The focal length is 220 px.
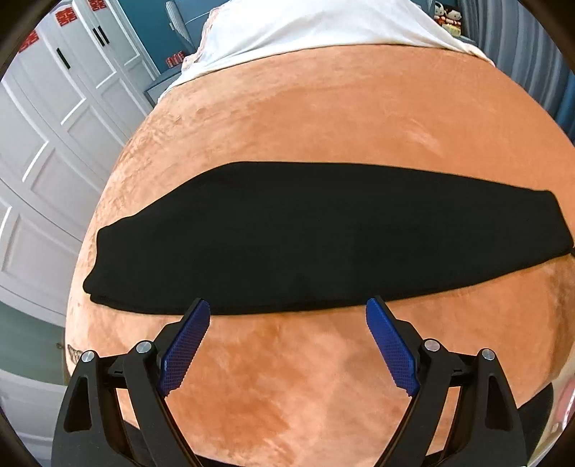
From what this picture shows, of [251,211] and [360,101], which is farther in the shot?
[360,101]

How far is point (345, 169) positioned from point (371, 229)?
9.9cm

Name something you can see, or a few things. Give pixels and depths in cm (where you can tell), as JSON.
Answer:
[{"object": "orange plush bed cover", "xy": [341, 119], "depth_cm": 36.9}, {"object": "white sheet", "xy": [306, 25]}]

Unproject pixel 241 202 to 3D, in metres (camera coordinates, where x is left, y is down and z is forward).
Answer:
(0.066, -0.054, 0.300)

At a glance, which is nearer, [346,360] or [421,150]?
[346,360]

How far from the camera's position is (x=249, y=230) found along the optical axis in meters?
0.28

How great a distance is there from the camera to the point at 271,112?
432 mm

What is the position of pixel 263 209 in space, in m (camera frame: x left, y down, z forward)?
(0.033, -0.041, 0.288)

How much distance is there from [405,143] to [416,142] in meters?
0.02

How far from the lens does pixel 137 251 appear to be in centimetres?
31.1

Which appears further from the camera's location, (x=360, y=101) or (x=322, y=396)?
(x=360, y=101)

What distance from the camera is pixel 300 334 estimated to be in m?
0.22

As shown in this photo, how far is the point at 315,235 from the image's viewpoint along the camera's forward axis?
0.846 ft

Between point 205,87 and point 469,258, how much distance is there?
2.997 feet

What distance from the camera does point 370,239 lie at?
0.791 feet

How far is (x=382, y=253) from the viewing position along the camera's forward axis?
9.12 inches

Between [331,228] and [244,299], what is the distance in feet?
0.43

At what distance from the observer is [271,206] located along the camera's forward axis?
0.29 m
